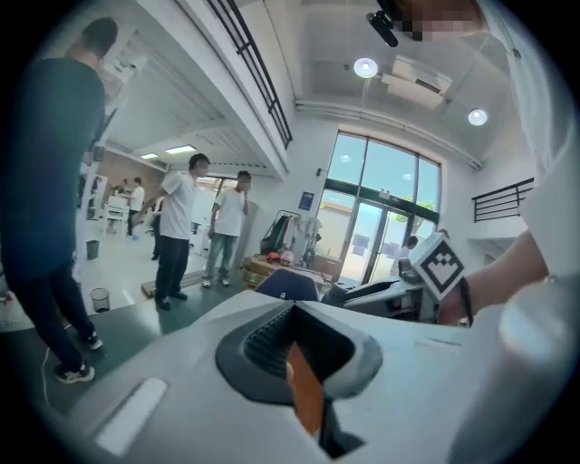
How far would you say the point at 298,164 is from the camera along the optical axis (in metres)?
3.366

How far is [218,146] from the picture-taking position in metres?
2.697

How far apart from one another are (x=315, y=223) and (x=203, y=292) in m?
2.383

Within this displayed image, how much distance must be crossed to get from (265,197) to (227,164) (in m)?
1.761

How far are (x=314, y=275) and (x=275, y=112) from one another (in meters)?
3.369

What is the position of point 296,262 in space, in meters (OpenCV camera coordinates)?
(0.109, 0.619, 3.015)

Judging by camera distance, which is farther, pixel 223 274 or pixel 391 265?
pixel 391 265

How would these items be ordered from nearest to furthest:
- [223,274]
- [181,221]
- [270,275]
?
[270,275]
[181,221]
[223,274]

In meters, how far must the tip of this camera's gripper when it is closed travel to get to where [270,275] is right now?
0.858

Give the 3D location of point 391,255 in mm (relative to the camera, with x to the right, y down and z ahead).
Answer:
(2531, 523, 3047)

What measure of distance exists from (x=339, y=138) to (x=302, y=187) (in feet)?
6.538

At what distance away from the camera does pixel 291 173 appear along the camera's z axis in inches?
133.50

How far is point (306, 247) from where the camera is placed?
3.079 meters

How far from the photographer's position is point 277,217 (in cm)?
315.7

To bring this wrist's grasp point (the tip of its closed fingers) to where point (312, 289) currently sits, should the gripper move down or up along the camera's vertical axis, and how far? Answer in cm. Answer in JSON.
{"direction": "down", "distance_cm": 31.2}

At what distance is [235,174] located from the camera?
148.32 inches

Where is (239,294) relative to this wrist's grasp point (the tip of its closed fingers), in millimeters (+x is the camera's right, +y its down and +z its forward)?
(-264, 243, 508)

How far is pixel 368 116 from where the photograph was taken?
2673 mm

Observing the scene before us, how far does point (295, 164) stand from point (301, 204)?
3.686ft

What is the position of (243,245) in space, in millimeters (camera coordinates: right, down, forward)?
(-1233, 267, 3369)

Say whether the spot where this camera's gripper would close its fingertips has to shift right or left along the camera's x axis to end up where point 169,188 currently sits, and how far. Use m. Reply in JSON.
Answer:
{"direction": "left", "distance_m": 1.118}

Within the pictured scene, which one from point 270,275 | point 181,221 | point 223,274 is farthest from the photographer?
point 223,274

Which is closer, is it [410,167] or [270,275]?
[270,275]

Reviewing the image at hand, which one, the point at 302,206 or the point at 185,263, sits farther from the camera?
the point at 302,206

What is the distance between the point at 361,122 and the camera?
3.027 m

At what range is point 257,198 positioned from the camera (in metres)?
3.566

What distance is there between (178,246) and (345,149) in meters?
4.268
